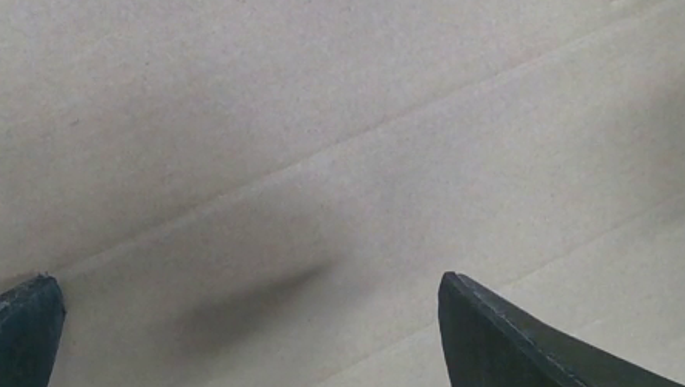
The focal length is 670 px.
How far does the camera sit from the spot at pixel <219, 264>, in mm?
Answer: about 160 mm
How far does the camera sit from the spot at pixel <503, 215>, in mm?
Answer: about 191 mm
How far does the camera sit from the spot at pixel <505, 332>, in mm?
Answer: about 110 mm
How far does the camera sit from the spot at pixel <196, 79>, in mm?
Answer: about 146 mm
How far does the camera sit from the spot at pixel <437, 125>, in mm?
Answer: about 175 mm
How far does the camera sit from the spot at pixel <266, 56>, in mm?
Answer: about 151 mm
